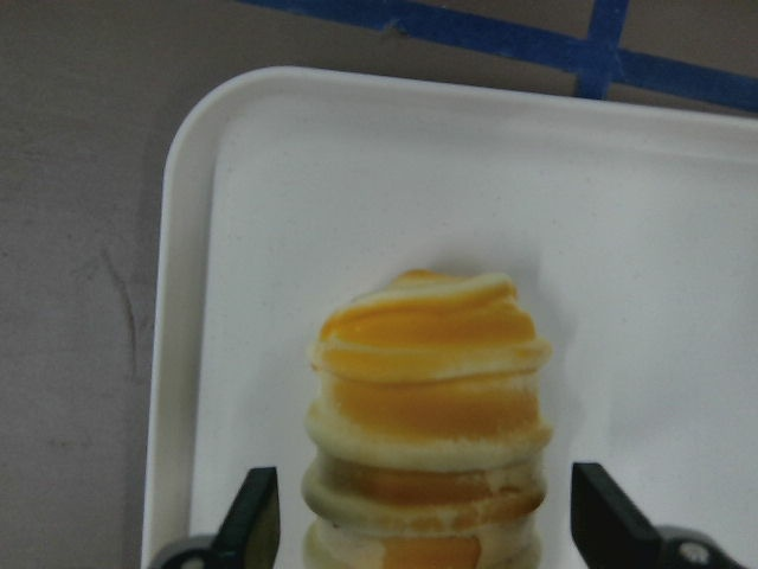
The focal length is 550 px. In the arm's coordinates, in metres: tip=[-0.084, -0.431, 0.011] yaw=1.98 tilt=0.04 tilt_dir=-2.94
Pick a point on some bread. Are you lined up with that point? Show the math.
Bread: pixel (426, 402)
Where the gripper would land: (423, 486)
Error right in the picture ≈ -0.001 m
Error up in the picture ≈ 0.031 m
Picture right, in the arm's axes = (cos(yaw), sin(yaw)) = (cos(1.98), sin(1.98)) = (-0.398, 0.917)
Picture up, in the arm's axes = (-sin(yaw), cos(yaw)) = (-0.917, -0.398)
Move = error right · picture right + error up · picture up = -0.001 · (-0.398, 0.917) + 0.031 · (-0.917, -0.398) = (-0.028, -0.013) m
New position = tip + move = (-0.084, -0.431) + (-0.028, -0.013) = (-0.112, -0.444) m
Length of the move = √((-0.028)² + (-0.013)²) = 0.031 m
Lined up (within 0.02 m)? 0.031 ≥ 0.02, so no
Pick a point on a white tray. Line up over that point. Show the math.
White tray: pixel (355, 178)
Where the gripper would land: (423, 486)
Error right in the picture ≈ -0.018 m
Error up in the picture ≈ 0.091 m
Picture right, in the arm's axes = (cos(yaw), sin(yaw)) = (cos(1.98), sin(1.98)) = (-0.398, 0.917)
Picture up, in the arm's axes = (-sin(yaw), cos(yaw)) = (-0.917, -0.398)
Move = error right · picture right + error up · picture up = -0.018 · (-0.398, 0.917) + 0.091 · (-0.917, -0.398) = (-0.076, -0.053) m
New position = tip + move = (-0.084, -0.431) + (-0.076, -0.053) = (-0.160, -0.484) m
Length of the move = √((-0.076)² + (-0.053)²) = 0.093 m
Lined up before the move (within 0.02 m)? 0.093 ≥ 0.02, so no
